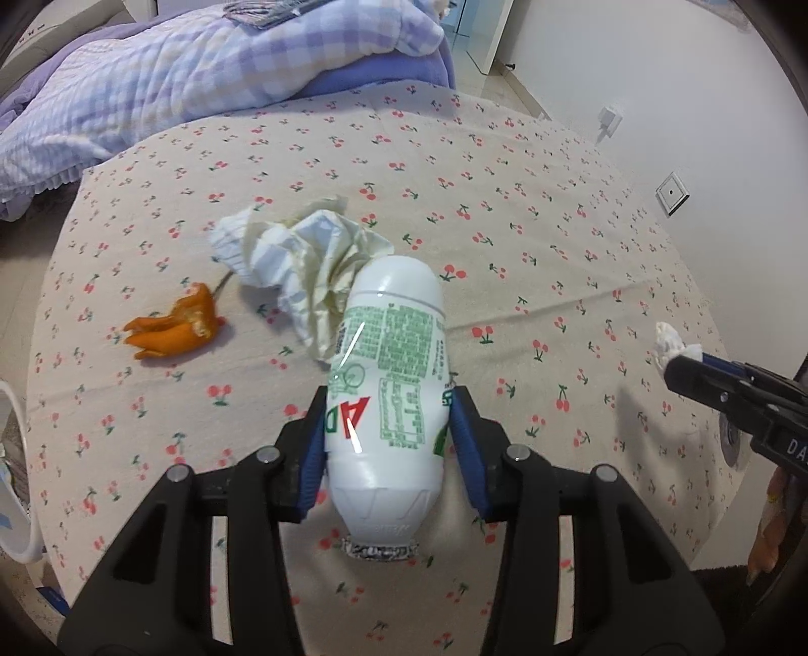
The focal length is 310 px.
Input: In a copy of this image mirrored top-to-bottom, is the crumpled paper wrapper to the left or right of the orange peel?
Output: right
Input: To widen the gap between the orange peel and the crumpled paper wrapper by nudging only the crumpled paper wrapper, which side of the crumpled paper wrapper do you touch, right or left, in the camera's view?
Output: left
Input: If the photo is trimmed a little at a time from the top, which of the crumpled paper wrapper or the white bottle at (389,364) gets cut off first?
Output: the crumpled paper wrapper
